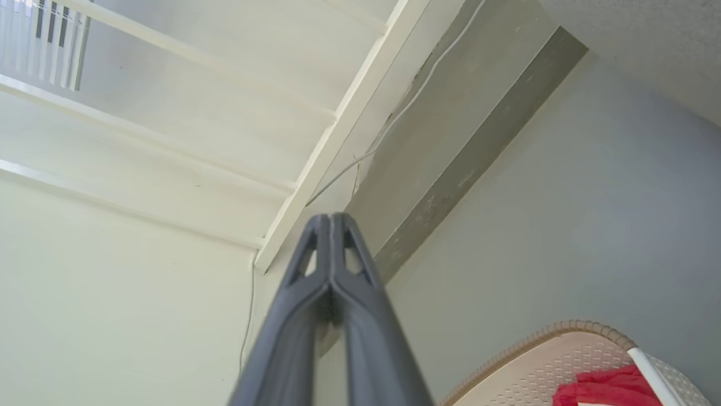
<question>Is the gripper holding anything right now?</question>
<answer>No, its fingers don't appear to be holding anything.</answer>
<question>In this picture, how far from the camera is the point at (326, 185)? Report lengths in centimeters. Leave out the unit.</question>
<answer>105.9</answer>
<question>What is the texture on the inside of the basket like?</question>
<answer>Dotted with small holes</answer>
<question>How far is the point at (539, 77) from where the picture was taken? Report lengths in centimeters. Leave out the unit.</question>
<answer>64.7</answer>
<question>Which is the more faraway one, the point at (413, 96) or the point at (422, 313)?</question>
<answer>point at (413, 96)</answer>
<question>Depth of the point at (472, 182) minus depth of the basket at (506, 402)? Report lengths in centimeters. Leave out the unit.</question>
<answer>28.8</answer>
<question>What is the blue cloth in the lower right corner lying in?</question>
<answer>The cloth there is red, not blue, and it is in a pale basket.</answer>
